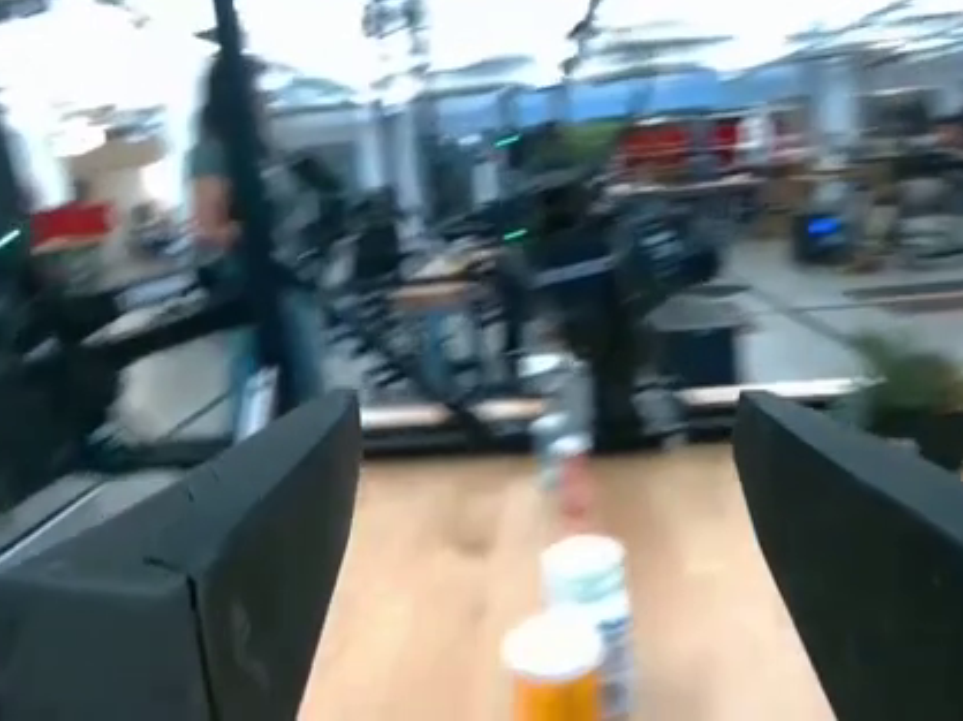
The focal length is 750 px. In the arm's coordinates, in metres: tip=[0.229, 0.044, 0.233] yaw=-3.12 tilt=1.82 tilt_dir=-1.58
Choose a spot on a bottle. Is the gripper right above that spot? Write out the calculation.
Bottle: at (586, 590)
Going straight down, the gripper lands: below the image
Error right in the image ≈ 0.024 m
Error up in the image ≈ 0.262 m
Image right, in the arm's axes = (cos(yaw), sin(yaw)) = (cos(-3.12), sin(-3.12)) = (-1.000, -0.022)
Image up, in the arm's axes = (-sin(yaw), cos(yaw)) = (0.022, -1.000)
Move = error right × image right + error up × image up = 0.024 × (-1.000, -0.022) + 0.262 × (0.022, -1.000) = (-0.018, -0.263) m
Target = tip + move = (0.229, 0.044) + (-0.018, -0.263) = (0.211, -0.219) m
Length of the move = √((-0.018)² + (-0.263)²) = 0.264 m
Lined up (within 0.02 m)? 0.264 ≥ 0.02, so no
